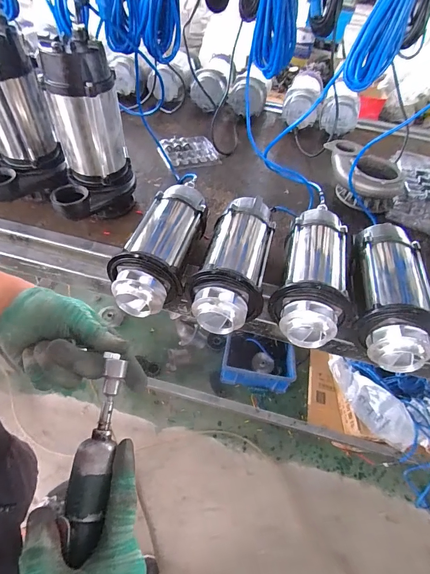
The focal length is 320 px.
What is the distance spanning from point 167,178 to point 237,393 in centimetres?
90.7

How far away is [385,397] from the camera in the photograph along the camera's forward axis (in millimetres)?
996

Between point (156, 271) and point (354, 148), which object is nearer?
point (156, 271)

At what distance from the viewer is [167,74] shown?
44.81 inches

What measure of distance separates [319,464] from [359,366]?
1.434 ft

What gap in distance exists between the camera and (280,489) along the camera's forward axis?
116.5 cm

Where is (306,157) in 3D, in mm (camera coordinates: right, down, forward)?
(307, -437, 1079)

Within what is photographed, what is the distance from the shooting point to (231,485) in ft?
3.854

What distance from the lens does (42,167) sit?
772mm

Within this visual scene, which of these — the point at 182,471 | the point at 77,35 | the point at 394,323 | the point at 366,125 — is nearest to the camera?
the point at 394,323

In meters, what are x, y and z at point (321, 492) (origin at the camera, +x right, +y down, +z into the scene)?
(0.384, 0.739, 1.151)

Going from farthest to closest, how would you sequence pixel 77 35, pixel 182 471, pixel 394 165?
pixel 182 471, pixel 394 165, pixel 77 35

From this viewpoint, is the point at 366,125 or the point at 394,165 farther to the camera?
the point at 366,125

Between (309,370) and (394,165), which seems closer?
(394,165)

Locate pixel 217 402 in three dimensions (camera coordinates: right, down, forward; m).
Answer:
(0.009, 0.410, 1.139)

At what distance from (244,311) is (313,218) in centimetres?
27.2

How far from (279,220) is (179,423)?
885 mm

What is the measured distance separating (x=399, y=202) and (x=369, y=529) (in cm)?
105.6

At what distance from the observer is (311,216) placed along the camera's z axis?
2.253ft

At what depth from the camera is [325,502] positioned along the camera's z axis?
113.0 centimetres

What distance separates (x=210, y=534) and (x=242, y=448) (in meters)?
0.291

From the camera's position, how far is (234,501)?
114.2 cm

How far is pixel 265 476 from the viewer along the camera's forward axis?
1.191 m
